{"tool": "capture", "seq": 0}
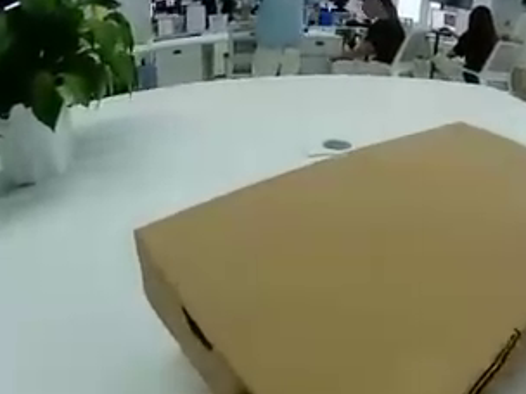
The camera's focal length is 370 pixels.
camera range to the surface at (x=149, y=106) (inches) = 31.7
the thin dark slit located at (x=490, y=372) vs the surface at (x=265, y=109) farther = surface at (x=265, y=109)
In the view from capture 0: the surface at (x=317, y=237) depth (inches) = 5.8
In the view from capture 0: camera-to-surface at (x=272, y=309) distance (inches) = 4.5
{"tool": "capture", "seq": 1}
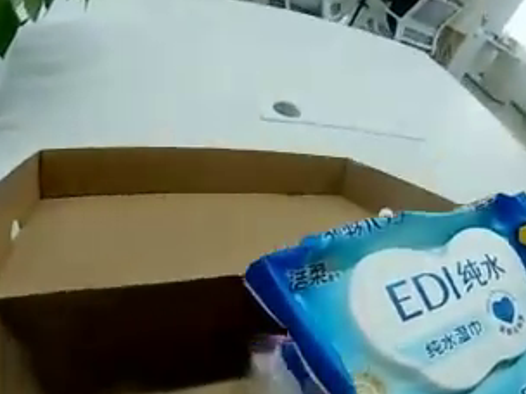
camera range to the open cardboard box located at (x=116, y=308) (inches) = 6.8
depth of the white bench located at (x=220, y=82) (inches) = 20.5
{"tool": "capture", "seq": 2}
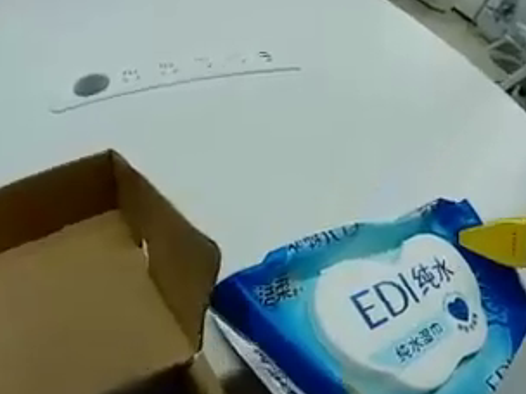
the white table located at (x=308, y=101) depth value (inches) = 15.4
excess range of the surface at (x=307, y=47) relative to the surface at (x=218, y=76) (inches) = 3.7
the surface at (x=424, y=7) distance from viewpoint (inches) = 133.5
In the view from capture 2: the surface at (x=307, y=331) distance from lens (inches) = 5.3
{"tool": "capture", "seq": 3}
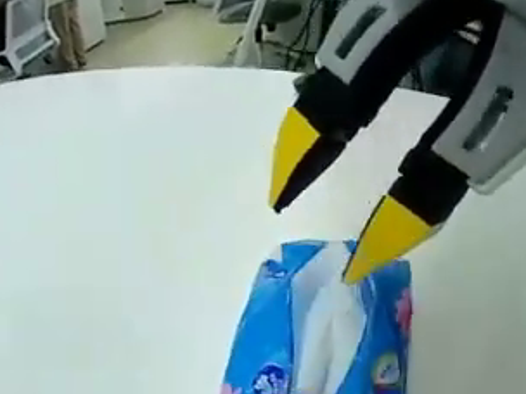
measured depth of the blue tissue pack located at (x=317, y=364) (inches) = 6.1
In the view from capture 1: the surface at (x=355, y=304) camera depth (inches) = 5.2
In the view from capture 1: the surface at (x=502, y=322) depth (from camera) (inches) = 5.2
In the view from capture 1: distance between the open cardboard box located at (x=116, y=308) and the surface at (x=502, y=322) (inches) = 7.5
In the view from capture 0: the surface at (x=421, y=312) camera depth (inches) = 4.2
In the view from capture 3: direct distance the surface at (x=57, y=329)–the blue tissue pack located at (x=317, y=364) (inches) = 8.2
